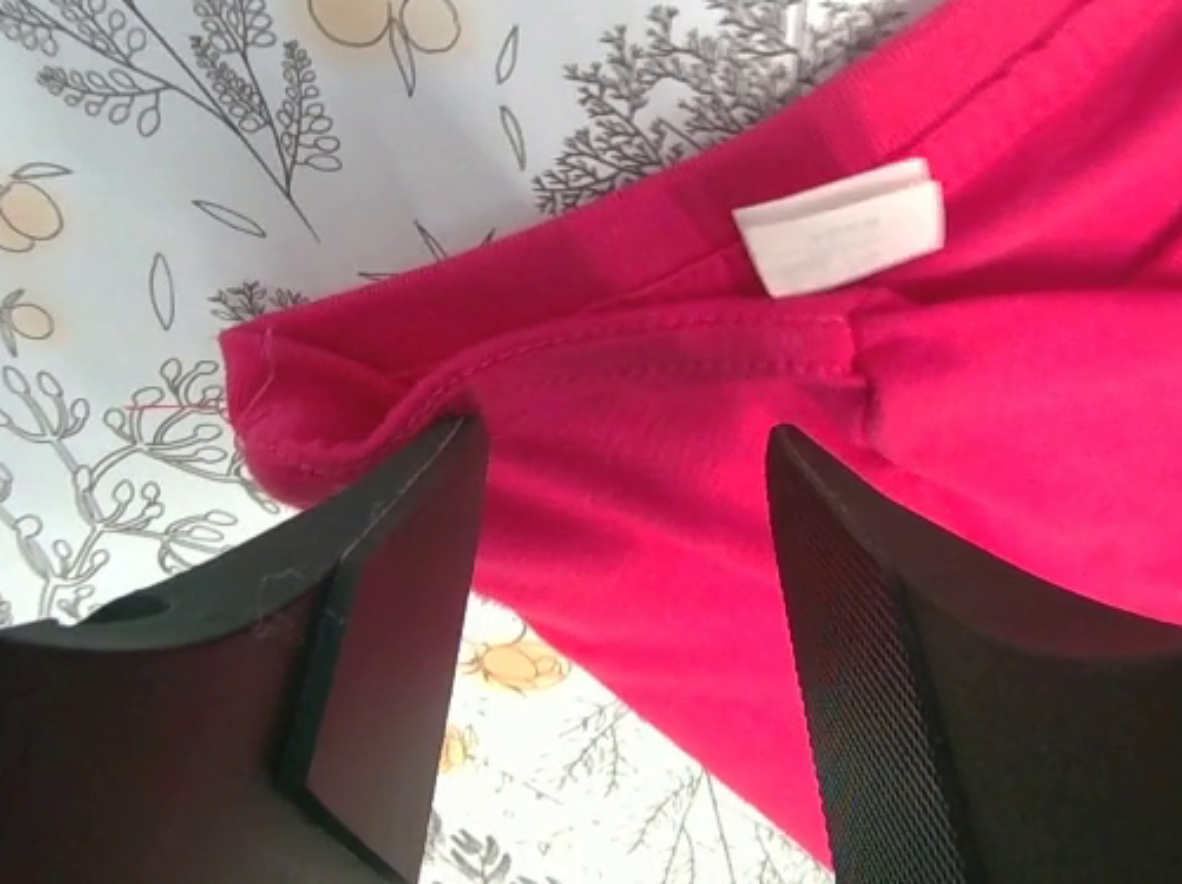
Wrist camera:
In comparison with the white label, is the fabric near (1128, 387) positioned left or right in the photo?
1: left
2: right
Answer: 2
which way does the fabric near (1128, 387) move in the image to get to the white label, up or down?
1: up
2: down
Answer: 1
